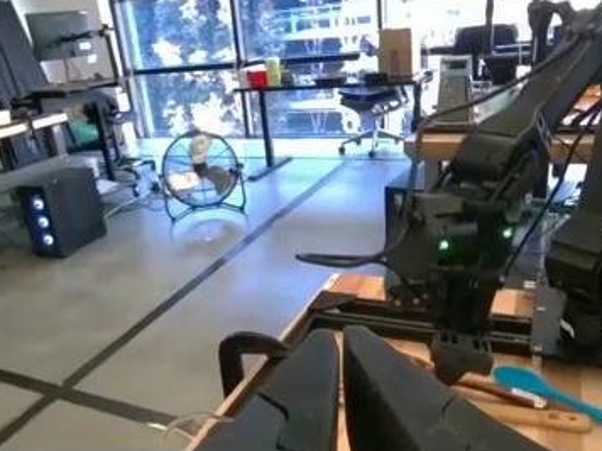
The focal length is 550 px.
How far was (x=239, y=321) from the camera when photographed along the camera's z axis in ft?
8.38

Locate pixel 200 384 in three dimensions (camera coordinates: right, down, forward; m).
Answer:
(-0.398, 0.628, 2.125)

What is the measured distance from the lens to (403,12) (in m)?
4.61

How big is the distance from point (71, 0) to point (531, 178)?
5527 millimetres

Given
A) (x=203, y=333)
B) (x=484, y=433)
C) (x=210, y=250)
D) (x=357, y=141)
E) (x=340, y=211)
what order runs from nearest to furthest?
(x=484, y=433), (x=203, y=333), (x=210, y=250), (x=340, y=211), (x=357, y=141)

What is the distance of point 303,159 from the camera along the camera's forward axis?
5275 mm

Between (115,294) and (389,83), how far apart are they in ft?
7.99

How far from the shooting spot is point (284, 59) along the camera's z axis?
16.428 ft

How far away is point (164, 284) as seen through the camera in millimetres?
3007

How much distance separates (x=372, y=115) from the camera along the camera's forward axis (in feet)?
16.10

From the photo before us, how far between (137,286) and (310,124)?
105.69 inches

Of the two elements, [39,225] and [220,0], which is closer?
[39,225]

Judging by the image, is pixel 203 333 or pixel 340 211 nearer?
pixel 203 333

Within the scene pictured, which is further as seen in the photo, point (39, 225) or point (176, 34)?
point (176, 34)

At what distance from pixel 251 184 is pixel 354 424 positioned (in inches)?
184.09

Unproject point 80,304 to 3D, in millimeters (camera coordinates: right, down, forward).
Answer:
(-1173, 423, 2868)

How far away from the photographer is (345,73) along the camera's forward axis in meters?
4.61

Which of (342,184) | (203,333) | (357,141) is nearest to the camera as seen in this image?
(203,333)

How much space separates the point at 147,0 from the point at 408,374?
19.295 feet

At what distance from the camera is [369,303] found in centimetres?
85.2

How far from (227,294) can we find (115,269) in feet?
2.81

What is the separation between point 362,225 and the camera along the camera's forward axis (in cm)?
359.8

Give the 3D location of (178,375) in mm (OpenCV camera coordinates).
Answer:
(-499, 613, 2190)
